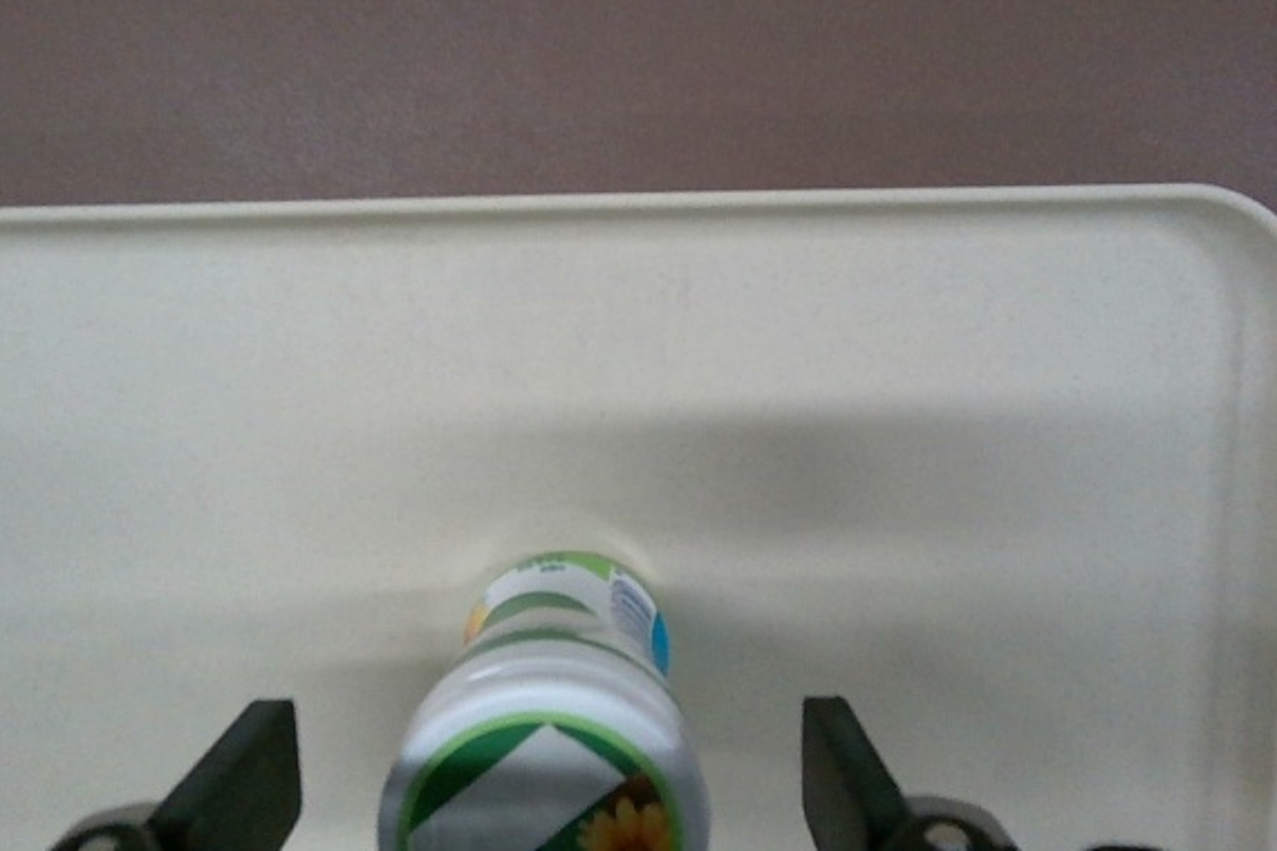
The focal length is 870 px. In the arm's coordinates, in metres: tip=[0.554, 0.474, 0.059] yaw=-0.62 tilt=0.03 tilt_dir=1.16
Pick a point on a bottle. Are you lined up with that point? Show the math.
Bottle: pixel (545, 798)
Where the gripper would land: (554, 705)
Error right in the picture ≈ 0.000 m
Error up in the picture ≈ -0.007 m
Picture right, in the arm's axes = (cos(yaw), sin(yaw)) = (cos(-0.62), sin(-0.62)) = (0.814, -0.581)
Picture up, in the arm's axes = (-sin(yaw), cos(yaw)) = (0.581, 0.814)
Move = error right · picture right + error up · picture up = 0.000 · (0.814, -0.581) + (-0.007) · (0.581, 0.814) = (-0.004, -0.006) m
Goal = tip + move = (0.554, 0.474) + (-0.004, -0.006) = (0.550, 0.468) m
Distance to move = √((-0.004)² + (-0.006)²) = 0.007 m
Lined up (within 0.02 m)? 0.007 < 0.02, so yes
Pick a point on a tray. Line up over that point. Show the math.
Tray: pixel (944, 457)
Where the gripper would land: (554, 705)
Error right in the picture ≈ 0.094 m
Error up in the picture ≈ 0.033 m
Picture right, in the arm's axes = (cos(yaw), sin(yaw)) = (cos(-0.62), sin(-0.62)) = (0.814, -0.581)
Picture up, in the arm's axes = (-sin(yaw), cos(yaw)) = (0.581, 0.814)
Move = error right · picture right + error up · picture up = 0.094 · (0.814, -0.581) + 0.033 · (0.581, 0.814) = (0.096, -0.028) m
Goal = tip + move = (0.554, 0.474) + (0.096, -0.028) = (0.650, 0.446) m
Distance to move = √(0.096² + (-0.028)²) = 0.100 m
Lined up before moving (within 0.02 m)? 0.100 ≥ 0.02, so no
